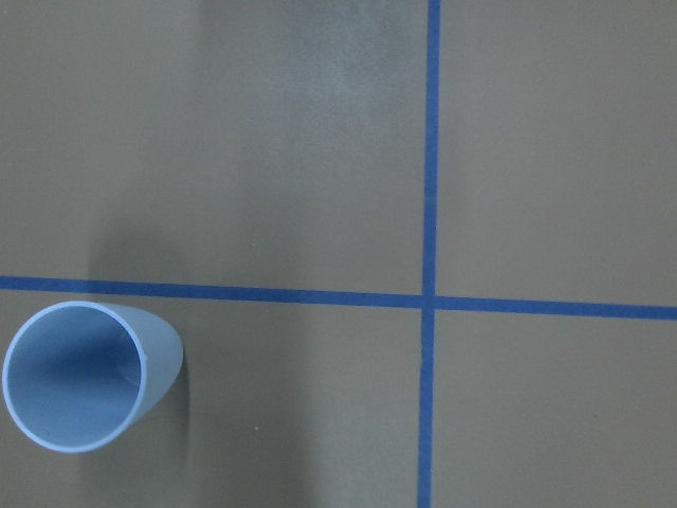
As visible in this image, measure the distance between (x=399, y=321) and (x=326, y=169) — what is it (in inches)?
4.97

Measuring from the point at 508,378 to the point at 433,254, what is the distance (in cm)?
10.5

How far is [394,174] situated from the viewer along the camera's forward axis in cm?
37.0

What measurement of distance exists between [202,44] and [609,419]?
415 millimetres

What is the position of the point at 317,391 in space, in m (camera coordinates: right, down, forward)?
(-0.015, 0.102, 0.358)

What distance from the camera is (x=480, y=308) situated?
1.180 feet

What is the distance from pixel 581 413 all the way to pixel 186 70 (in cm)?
39.2

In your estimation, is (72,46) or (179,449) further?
(72,46)

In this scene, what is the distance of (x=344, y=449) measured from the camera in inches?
13.93

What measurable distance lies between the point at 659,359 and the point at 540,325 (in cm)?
8.9

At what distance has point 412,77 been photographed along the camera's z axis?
0.376 metres

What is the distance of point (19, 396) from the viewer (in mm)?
267

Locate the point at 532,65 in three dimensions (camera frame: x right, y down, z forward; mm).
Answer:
(149, -144, 375)

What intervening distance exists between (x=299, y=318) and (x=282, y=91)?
0.174 metres

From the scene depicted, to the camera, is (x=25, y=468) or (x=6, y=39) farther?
(x=6, y=39)

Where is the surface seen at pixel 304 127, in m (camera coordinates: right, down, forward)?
(-0.027, -0.096, 0.374)

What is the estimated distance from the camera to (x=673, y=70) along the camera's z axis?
1.217 ft

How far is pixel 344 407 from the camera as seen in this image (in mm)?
356

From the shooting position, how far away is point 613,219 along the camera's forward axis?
36.2 cm

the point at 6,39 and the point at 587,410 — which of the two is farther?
the point at 6,39

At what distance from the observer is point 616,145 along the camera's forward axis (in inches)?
14.45
